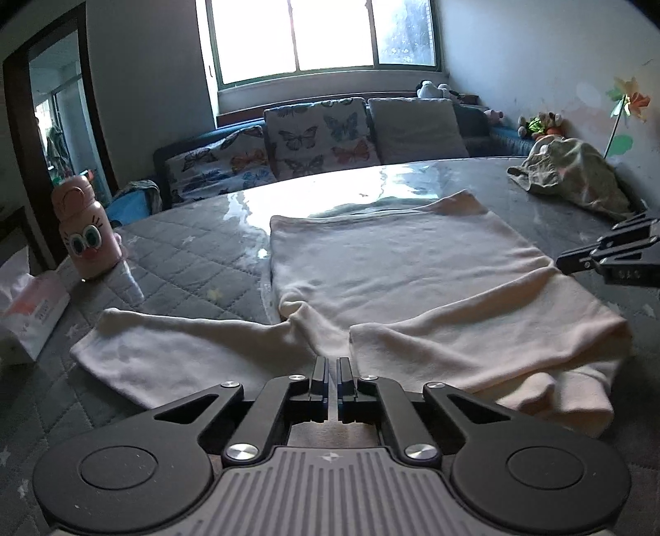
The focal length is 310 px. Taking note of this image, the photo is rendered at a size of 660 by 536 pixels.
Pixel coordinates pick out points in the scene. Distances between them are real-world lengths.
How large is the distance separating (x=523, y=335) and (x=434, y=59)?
3194mm

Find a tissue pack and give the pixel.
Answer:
(28, 305)

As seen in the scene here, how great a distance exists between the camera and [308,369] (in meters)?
0.199

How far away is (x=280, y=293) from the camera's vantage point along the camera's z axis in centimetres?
27.1

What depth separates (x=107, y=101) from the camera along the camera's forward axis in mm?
1314

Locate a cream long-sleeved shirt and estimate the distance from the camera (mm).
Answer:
(395,263), 304 mm

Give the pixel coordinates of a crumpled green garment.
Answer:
[573,177]

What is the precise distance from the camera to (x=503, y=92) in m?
1.735

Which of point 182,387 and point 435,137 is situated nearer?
point 182,387

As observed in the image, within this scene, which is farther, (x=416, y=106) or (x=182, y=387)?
(x=416, y=106)

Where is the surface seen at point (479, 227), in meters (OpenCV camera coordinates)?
(0.185, -0.078, 0.348)

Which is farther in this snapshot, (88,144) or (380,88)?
(88,144)

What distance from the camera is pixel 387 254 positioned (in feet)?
1.047

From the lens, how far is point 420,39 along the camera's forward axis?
2.142 metres

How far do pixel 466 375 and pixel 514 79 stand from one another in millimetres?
2480

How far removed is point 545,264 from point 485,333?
0.442 feet

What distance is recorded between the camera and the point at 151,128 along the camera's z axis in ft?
5.023

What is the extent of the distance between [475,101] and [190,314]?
2798 mm

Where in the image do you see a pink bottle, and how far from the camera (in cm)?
(84, 239), 32.3 cm

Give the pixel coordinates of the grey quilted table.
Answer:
(186, 263)

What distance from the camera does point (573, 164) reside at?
39.3cm

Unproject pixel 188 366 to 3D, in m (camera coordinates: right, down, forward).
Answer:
(-0.110, 0.059, 0.213)
